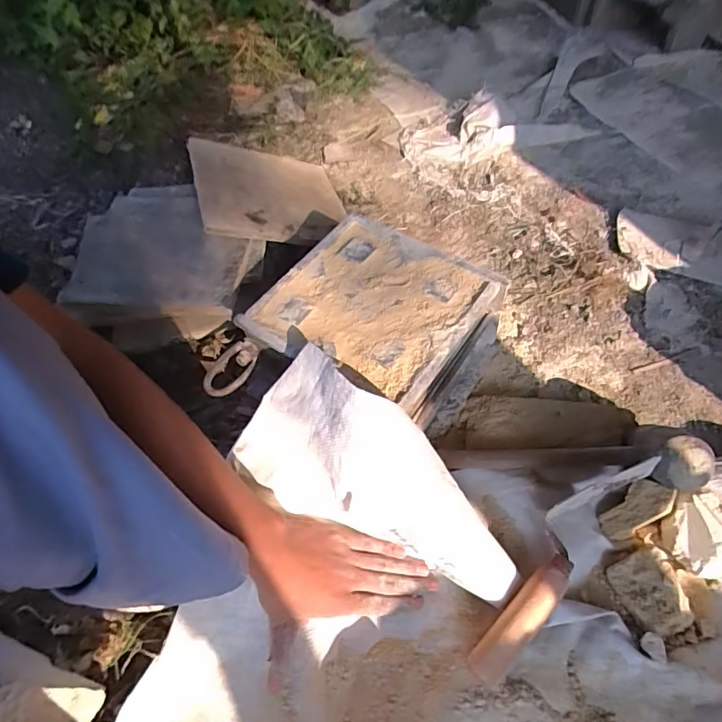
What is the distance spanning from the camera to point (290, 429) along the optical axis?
49.3cm

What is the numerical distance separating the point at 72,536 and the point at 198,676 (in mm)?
254

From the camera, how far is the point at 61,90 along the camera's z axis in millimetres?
1036

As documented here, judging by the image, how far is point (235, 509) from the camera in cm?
41.7

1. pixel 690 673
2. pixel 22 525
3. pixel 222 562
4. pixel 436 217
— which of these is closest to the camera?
pixel 22 525

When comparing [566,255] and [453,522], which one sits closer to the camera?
[453,522]

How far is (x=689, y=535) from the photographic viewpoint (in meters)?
0.482

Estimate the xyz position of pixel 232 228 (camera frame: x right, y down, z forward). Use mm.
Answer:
(-192, -196, 699)

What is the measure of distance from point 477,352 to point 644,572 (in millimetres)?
305

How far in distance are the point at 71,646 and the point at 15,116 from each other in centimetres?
112.7

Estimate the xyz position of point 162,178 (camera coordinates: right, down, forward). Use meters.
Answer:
(-0.394, -0.362, 0.932)

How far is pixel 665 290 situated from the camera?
692 mm

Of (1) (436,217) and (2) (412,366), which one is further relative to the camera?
(1) (436,217)

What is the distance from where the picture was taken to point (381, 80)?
3.678 ft

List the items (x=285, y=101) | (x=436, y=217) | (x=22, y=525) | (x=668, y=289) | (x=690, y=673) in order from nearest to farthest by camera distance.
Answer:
(x=22, y=525) < (x=690, y=673) < (x=668, y=289) < (x=436, y=217) < (x=285, y=101)

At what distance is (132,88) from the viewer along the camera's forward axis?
996 millimetres

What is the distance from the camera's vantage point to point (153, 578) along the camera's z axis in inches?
12.92

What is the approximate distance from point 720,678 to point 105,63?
4.827ft

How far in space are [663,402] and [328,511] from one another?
446 mm

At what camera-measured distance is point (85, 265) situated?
691 mm

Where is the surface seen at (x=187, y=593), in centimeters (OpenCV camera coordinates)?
(-13.8, 18.5, 37.3)

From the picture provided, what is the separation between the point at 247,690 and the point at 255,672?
0.050 ft

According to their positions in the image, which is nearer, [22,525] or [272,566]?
[22,525]
